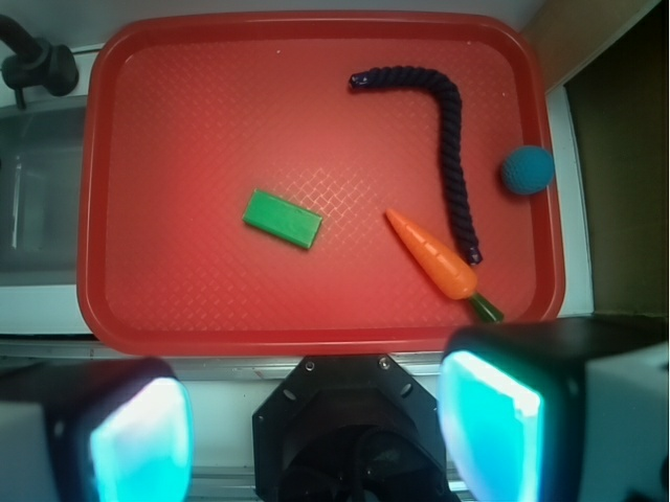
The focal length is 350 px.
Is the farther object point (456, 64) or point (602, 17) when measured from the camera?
point (456, 64)

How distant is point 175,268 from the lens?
0.955 ft

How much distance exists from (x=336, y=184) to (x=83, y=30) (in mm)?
281

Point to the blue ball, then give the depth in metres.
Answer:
(526, 169), 0.280 metres

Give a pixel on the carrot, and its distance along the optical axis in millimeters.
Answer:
(431,255), 285 millimeters

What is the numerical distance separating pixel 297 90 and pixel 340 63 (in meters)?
0.05

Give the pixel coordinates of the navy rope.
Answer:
(453,156)

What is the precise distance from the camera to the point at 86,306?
0.27 meters

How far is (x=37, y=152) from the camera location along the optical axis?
1.008ft

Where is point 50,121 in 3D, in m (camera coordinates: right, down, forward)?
(-0.257, -0.129, 0.310)

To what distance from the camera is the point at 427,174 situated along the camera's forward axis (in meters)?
0.30

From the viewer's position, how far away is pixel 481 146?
30.5 cm

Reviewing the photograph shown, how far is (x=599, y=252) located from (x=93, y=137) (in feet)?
1.52

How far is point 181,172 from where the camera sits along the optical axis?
0.30 m

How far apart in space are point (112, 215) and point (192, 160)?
84mm

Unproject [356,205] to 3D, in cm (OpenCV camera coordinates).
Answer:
(3.3, -4.4, 29.9)

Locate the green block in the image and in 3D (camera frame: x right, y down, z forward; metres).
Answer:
[282,218], at (-0.030, -0.031, 0.286)

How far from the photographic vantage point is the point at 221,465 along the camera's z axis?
0.29 m

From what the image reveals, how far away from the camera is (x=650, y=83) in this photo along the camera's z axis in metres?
0.23

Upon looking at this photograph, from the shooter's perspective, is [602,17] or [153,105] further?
[153,105]
